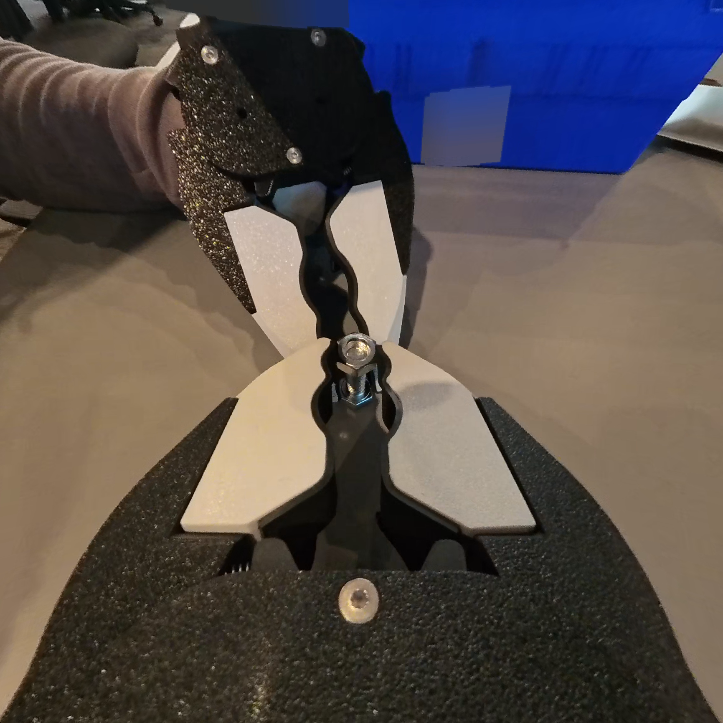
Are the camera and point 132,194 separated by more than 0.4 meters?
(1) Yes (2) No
2
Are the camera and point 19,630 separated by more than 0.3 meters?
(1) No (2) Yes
1
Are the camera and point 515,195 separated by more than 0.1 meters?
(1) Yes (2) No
1
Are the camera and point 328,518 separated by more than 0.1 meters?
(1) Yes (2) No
2
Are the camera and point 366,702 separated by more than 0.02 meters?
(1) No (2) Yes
2
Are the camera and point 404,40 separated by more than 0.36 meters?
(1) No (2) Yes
1
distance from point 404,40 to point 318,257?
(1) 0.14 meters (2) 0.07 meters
1
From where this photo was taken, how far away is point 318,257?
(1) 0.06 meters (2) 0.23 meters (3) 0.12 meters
2
